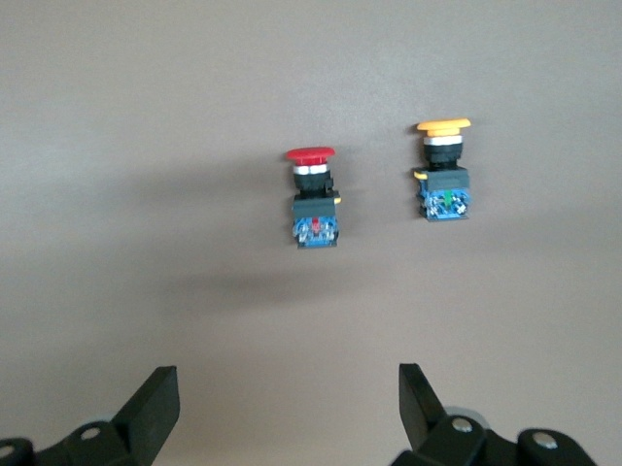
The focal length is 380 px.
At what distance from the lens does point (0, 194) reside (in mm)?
320

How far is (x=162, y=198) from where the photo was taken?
321 millimetres

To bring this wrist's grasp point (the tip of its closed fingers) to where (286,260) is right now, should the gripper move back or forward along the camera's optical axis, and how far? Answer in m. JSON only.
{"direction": "forward", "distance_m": 0.172}

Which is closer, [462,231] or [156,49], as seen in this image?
[156,49]

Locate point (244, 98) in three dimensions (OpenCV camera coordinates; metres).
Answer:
(-0.055, -0.109, 0.301)

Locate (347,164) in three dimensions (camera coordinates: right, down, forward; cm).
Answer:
(2.9, -5.9, 31.5)

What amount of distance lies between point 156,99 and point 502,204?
302 millimetres

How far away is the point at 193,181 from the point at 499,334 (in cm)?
31.3

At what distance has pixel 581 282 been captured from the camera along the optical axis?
13.44 inches

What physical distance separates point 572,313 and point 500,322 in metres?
0.068

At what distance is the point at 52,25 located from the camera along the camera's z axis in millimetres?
288

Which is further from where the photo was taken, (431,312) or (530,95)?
(431,312)

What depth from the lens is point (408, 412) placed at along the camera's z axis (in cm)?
13.2

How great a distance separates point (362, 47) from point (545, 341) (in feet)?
1.036

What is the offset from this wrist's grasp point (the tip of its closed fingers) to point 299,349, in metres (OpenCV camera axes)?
(-0.002, 0.050, 0.194)

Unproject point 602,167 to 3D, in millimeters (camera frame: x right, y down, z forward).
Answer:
(245, -57, 315)

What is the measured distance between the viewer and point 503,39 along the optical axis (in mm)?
290

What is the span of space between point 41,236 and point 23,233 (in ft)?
0.050

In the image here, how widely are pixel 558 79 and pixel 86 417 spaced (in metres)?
0.532

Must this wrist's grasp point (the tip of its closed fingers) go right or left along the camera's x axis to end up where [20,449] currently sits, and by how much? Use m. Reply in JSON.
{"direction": "left", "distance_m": 0.064}

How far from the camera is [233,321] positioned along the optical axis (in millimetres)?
350

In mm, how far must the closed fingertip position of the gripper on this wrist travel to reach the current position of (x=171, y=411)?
49

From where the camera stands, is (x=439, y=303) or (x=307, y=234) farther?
(x=439, y=303)

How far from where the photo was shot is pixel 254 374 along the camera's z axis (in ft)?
1.193

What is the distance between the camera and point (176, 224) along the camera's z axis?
0.327 meters
